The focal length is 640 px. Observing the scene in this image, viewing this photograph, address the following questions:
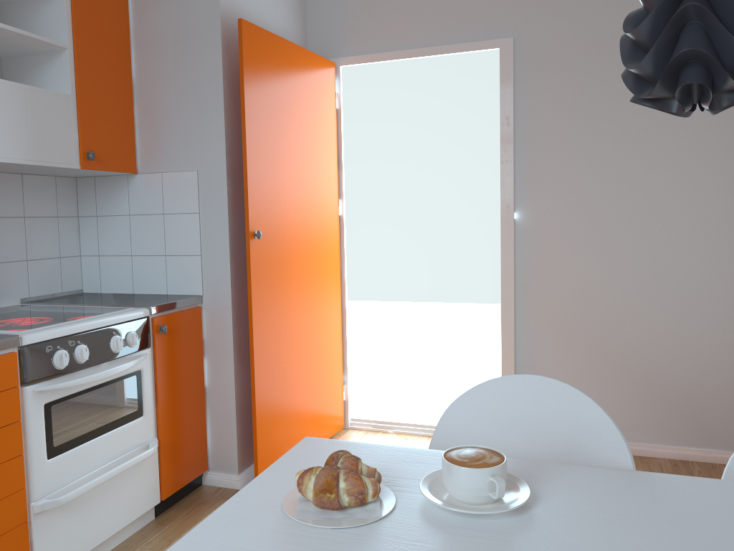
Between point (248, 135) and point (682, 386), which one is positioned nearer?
point (248, 135)

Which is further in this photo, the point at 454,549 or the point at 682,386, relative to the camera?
the point at 682,386

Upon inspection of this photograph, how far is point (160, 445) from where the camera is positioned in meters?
2.55

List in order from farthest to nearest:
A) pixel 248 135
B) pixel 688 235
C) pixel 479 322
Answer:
pixel 479 322, pixel 688 235, pixel 248 135

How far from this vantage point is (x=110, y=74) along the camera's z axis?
107 inches

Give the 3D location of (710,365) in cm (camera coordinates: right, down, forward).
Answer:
(170, 45, 298)

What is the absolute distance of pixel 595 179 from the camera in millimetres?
3080

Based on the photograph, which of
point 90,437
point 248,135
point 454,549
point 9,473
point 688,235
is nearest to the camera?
point 454,549

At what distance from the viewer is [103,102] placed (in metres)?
2.68

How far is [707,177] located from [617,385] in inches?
41.9

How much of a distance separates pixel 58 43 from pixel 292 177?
112cm

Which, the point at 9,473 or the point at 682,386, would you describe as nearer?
the point at 9,473

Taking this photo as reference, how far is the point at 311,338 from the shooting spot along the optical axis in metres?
3.22

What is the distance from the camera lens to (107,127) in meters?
2.70

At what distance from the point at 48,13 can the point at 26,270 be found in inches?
42.0

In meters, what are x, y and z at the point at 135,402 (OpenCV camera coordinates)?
(-0.81, 0.51, 2.40)

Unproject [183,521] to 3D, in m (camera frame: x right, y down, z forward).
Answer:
(-0.65, 1.01, 2.54)

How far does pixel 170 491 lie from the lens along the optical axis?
261 centimetres

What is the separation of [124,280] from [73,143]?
2.30ft

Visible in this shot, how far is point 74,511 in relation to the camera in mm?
2113

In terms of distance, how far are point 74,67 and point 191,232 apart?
2.64ft

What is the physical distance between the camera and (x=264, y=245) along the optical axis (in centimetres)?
281

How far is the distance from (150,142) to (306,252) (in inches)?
35.0
